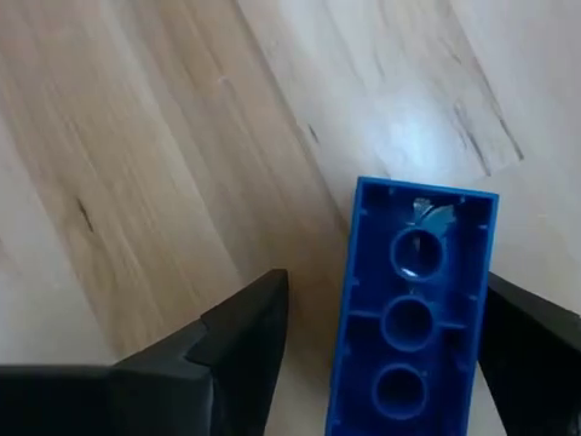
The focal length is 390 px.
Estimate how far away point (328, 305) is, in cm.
10.7
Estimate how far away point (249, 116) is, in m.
0.107
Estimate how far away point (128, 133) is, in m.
0.109
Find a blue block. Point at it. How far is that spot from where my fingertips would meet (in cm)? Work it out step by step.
Where the fingertips would meet: at (375, 287), depth ≈ 10.9 cm
Blue block: at (423, 225), depth ≈ 8.5 cm
Ahead = object depth − fingertip depth = 8.5 − 10.9 = -2.4 cm
Right of the fingertips ≈ 0.8 cm
Down from the fingertips ≈ -1.7 cm
Straight-line distance = √(ahead² + right² + down²) = √((-2.4)² + 0.8² + (-1.7)²) = 3.0 cm
